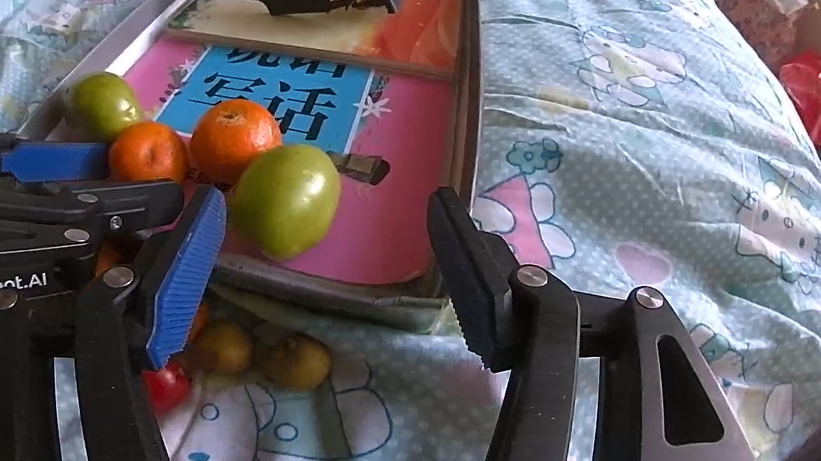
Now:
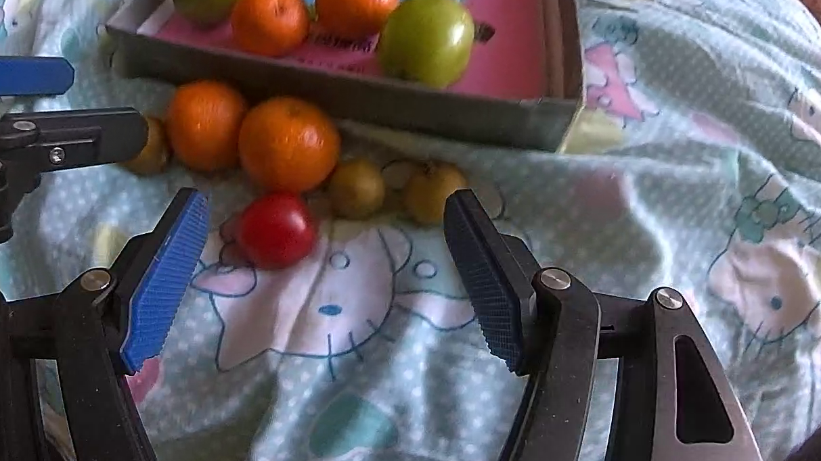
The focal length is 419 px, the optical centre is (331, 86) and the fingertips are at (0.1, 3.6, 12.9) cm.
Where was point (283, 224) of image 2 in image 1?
[155, 376]
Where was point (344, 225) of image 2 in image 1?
[215, 379]
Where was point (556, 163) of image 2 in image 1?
[420, 353]
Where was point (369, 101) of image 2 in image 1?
[228, 276]
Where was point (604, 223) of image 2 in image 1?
[471, 408]
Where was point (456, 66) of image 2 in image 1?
[312, 239]
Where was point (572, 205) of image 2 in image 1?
[438, 388]
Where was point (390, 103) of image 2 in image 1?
[242, 283]
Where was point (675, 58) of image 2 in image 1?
[602, 184]
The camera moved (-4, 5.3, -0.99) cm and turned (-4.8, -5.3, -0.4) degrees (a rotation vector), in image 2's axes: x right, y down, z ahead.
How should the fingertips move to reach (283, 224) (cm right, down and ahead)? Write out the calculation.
Same point in image 1: (155, 376)
Lens distortion: too large to triangulate
Depth by eye ≈ 14.6 cm
Right of the camera ≈ -1.7 cm
Down from the camera ≈ 5.0 cm
Offset = (right, down, depth) − fingertips = (-1.7, 5.0, 14.6) − (0.1, 3.6, 12.9) = (-1.8, 1.4, 1.7) cm
Between the fingers? maybe
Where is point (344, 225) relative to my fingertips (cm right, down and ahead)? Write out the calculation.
Same point in image 1: (215, 379)
Lens distortion: too large to triangulate
Depth by eye ≈ 15.6 cm
Right of the camera ≈ 0.5 cm
Down from the camera ≈ 5.4 cm
Offset = (right, down, depth) − fingertips = (0.5, 5.4, 15.6) − (0.1, 3.6, 12.9) = (0.4, 1.8, 2.7) cm
Between the fingers? no
